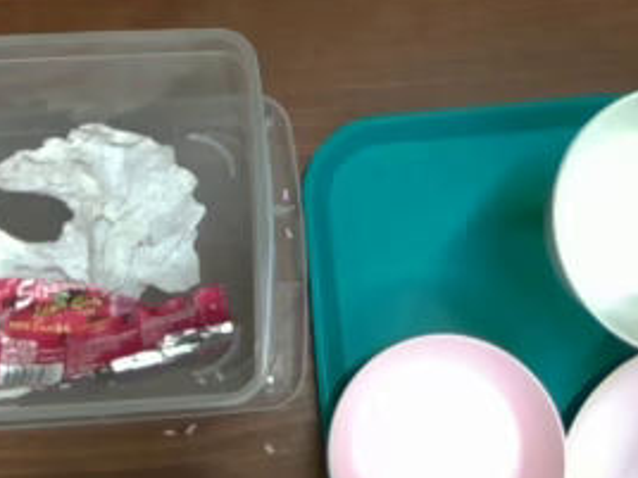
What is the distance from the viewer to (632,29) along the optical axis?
0.500 m

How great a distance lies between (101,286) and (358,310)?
5.80 inches

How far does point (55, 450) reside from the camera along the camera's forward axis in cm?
44.0

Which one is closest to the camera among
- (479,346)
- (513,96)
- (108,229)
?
(479,346)

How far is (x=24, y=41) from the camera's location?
386mm

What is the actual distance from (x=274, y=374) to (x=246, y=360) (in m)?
0.018

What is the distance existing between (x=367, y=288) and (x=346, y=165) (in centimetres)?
7.7

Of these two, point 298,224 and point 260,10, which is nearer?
point 298,224

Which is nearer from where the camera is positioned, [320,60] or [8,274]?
[8,274]

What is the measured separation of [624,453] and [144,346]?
0.271 metres

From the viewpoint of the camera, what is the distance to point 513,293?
0.457 meters

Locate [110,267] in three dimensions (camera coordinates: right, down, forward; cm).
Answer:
(-11.9, 1.6, 44.4)

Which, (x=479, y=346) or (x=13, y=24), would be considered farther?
(x=13, y=24)

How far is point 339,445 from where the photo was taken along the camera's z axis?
39.6cm

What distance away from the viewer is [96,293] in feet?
1.411

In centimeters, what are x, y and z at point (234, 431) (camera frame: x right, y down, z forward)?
(-4.8, 10.9, 44.3)

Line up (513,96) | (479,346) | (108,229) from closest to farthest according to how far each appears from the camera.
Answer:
(479,346), (108,229), (513,96)

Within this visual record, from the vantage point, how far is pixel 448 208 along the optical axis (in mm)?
469

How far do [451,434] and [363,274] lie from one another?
0.103 metres

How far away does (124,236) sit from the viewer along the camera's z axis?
0.449 meters

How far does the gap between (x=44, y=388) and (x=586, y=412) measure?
0.964 feet

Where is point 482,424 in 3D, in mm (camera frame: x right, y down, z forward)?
(89, 101, 426)

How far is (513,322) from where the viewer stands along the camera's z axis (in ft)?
1.489
